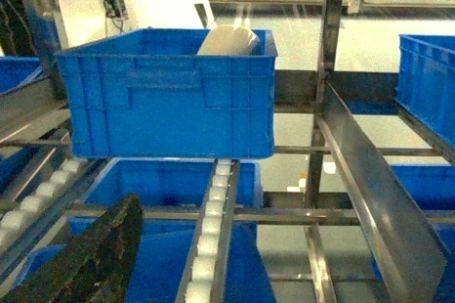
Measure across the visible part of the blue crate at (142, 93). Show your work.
Real span ≈ 29.8 cm
Opposite edges: (67, 93), (273, 93)
Span in pixels = 273 − 67 = 206 px
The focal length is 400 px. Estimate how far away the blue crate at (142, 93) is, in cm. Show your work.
Depth = focal length × real span / span in pixels = 400 × 29.8 / 206 = 57.9 cm
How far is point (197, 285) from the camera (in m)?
0.370
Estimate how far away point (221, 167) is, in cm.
61.6
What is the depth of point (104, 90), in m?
0.571
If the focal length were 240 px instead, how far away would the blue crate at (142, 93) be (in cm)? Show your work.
Depth = focal length × real span / span in pixels = 240 × 29.8 / 206 = 34.7 cm
